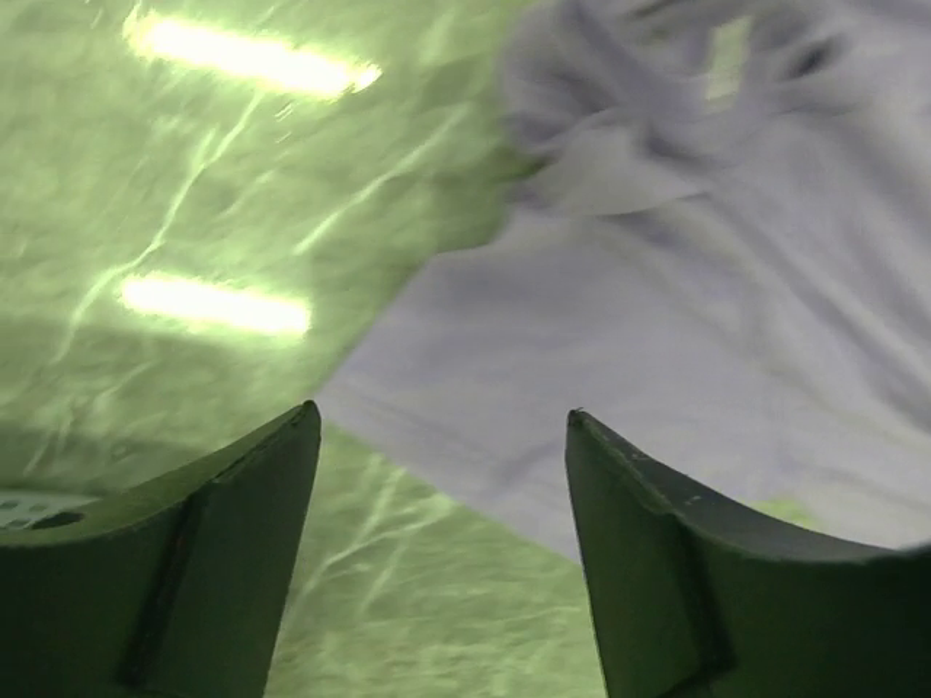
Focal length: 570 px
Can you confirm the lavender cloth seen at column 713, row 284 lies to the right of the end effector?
yes
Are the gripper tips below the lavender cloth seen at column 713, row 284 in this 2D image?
yes
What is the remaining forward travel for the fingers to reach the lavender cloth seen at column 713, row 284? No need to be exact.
around 94 millimetres
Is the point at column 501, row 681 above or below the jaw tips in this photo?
below
